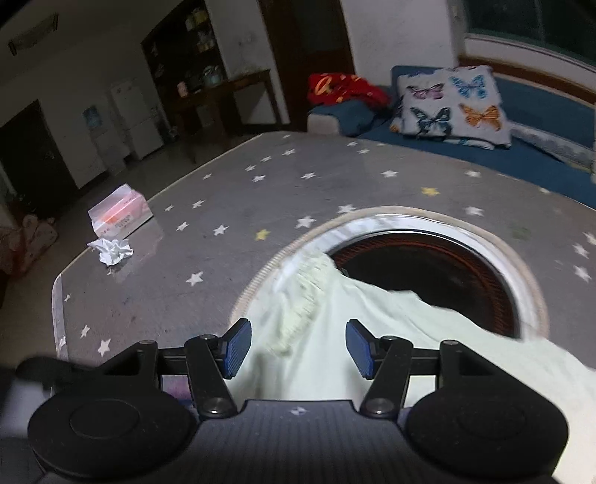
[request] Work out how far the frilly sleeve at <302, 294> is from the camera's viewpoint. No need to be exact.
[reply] 11in.
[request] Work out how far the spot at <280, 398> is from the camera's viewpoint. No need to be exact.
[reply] 8in.
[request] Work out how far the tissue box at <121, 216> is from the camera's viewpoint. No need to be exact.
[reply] 18in.
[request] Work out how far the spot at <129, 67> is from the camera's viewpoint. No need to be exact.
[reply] 124in.
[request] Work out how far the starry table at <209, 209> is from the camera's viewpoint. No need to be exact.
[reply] 18in.
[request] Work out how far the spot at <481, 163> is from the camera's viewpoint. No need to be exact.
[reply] 40in.
